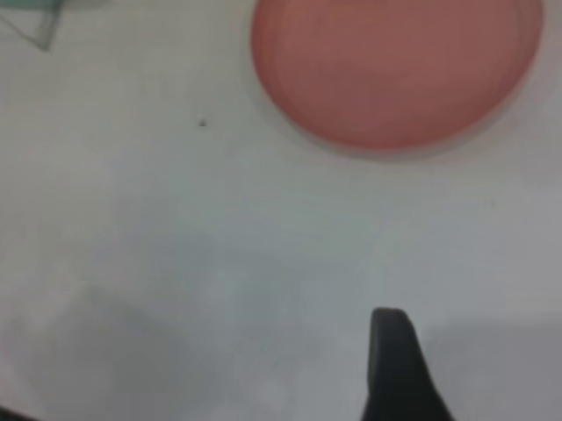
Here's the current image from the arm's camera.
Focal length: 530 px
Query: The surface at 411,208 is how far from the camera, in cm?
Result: 36.4
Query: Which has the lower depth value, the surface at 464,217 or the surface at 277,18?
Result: surface at 464,217
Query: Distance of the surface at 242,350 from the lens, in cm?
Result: 36.7
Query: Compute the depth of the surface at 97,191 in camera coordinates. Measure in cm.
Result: 43.0
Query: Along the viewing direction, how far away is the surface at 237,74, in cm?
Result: 42.8
